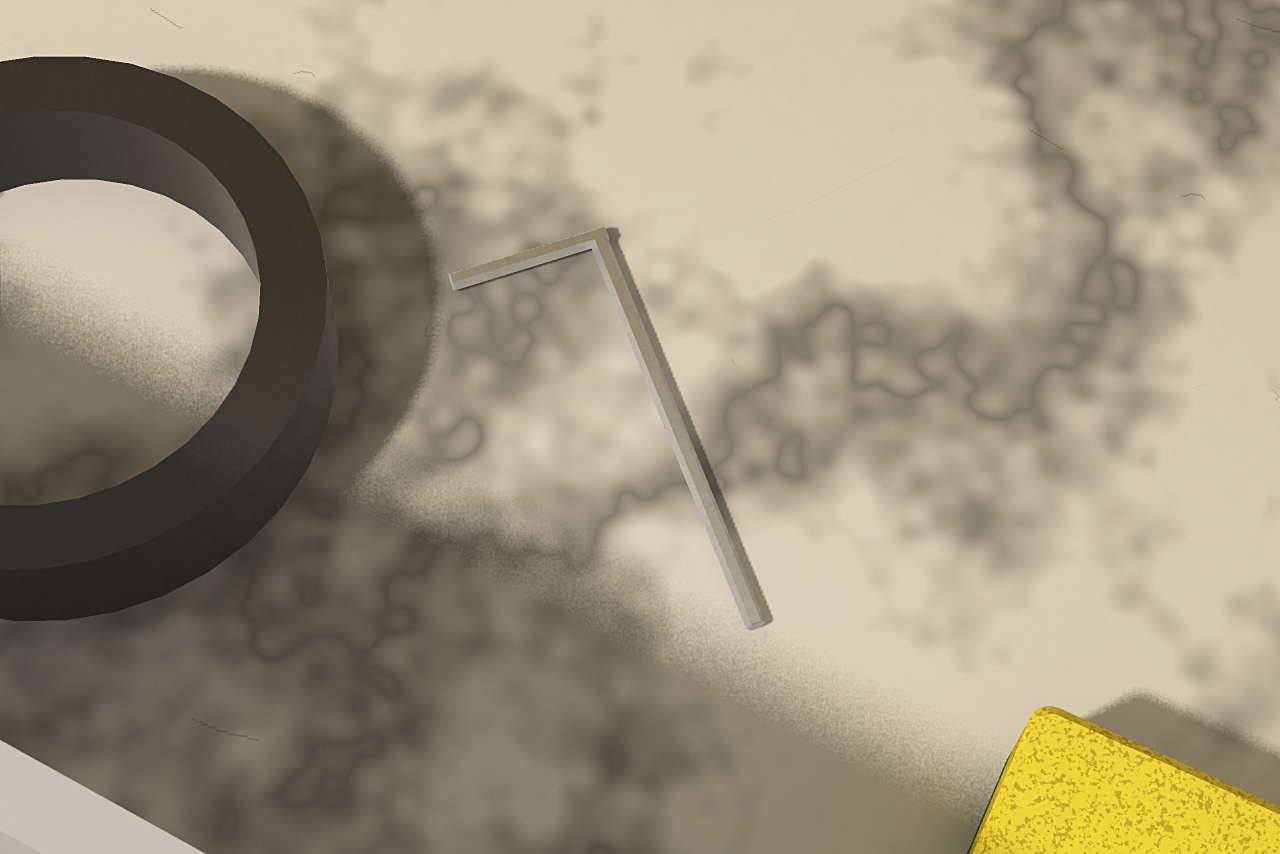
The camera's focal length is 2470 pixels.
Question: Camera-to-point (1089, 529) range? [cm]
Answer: Roughly 43.5 centimetres from the viewpoint.

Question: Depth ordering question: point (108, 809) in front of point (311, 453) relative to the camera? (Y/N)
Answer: Y

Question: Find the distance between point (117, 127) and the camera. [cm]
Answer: About 44.0 centimetres.

